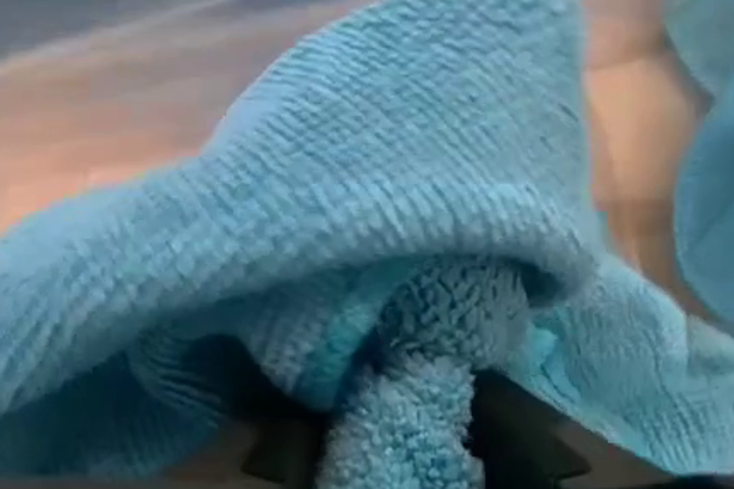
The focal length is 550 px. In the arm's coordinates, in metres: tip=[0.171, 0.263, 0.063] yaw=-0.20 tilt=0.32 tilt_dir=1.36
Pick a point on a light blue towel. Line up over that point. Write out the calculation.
Light blue towel: pixel (353, 222)
Spot straight below the gripper: (389, 373)
Gap right in the image ≈ -0.008 m
Gap up in the image ≈ 0.028 m
Image right, in the arm's axes = (cos(yaw), sin(yaw)) = (cos(-0.20), sin(-0.20)) = (0.980, -0.199)
Image up, in the arm's axes = (-sin(yaw), cos(yaw)) = (0.199, 0.980)
Move = gap right × image right + gap up × image up = -0.008 × (0.980, -0.199) + 0.028 × (0.199, 0.980) = (-0.002, 0.029) m
Goal = tip + move = (0.171, 0.263) + (-0.002, 0.029) = (0.169, 0.292) m
Length of the move = √((-0.002)² + 0.029²) = 0.029 m
Lined up already (within 0.02 m)? 0.029 ≥ 0.02, so no
